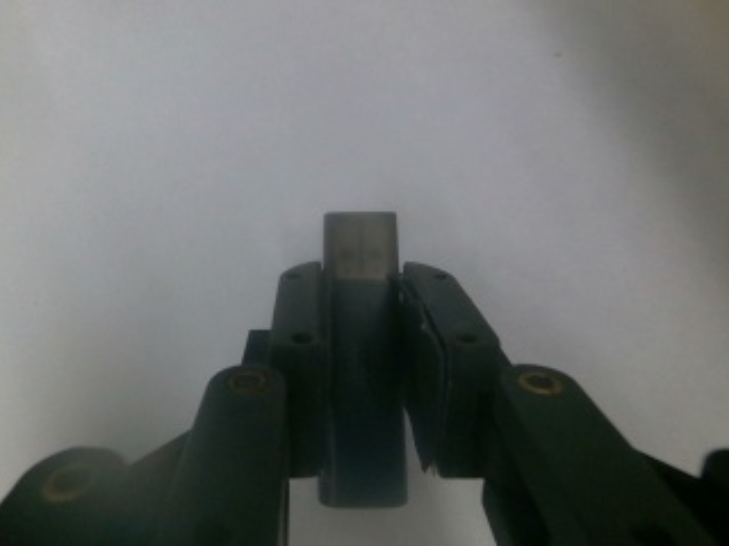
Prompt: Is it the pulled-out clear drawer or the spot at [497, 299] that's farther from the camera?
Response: no pulled-out clear drawer in view

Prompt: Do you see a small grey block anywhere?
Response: yep

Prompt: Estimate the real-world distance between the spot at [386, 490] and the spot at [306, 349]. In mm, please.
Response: 34

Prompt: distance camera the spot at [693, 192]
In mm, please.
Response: 153

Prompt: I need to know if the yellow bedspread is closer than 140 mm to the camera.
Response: no yellow bedspread visible

